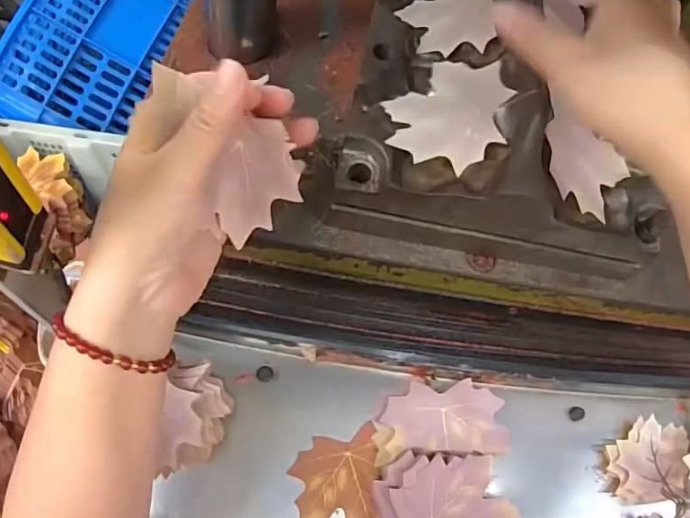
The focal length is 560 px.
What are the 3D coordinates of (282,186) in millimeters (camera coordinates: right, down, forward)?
(-32, -36, 278)

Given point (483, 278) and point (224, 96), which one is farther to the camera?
point (483, 278)

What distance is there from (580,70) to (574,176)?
0.318ft

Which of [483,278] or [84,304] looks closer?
[84,304]

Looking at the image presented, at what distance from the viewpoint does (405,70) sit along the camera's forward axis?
1.036ft

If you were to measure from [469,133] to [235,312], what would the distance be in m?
0.195

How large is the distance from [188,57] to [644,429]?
469mm

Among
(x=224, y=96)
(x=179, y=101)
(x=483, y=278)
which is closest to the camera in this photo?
(x=224, y=96)

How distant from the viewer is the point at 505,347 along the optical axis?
0.380 metres

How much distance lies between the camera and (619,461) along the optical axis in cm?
39.2

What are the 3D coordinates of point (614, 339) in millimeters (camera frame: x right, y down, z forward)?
(203, 64, 383)

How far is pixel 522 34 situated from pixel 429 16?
13.0cm

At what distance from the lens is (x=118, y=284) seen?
0.225 metres

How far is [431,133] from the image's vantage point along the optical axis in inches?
11.61

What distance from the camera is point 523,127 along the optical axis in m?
0.281

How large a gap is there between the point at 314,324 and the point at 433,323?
8.2cm

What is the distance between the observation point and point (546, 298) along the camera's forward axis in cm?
35.0

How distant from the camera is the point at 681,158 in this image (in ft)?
0.624

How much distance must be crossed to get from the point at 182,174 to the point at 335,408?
9.36 inches

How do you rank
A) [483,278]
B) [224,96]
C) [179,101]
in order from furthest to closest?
1. [483,278]
2. [179,101]
3. [224,96]

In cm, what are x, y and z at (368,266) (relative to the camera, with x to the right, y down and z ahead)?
(1.5, 0.5, 34.3)

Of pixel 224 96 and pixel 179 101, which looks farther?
pixel 179 101

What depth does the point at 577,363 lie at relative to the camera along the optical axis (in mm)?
386
